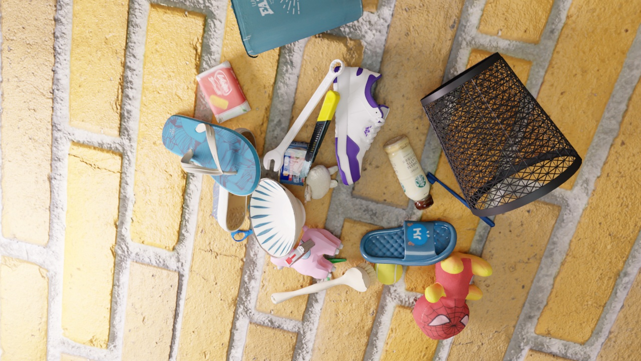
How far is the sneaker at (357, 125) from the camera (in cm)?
94.9
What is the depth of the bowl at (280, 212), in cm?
101.2
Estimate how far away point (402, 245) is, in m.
0.975
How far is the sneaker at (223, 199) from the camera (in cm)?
102.1
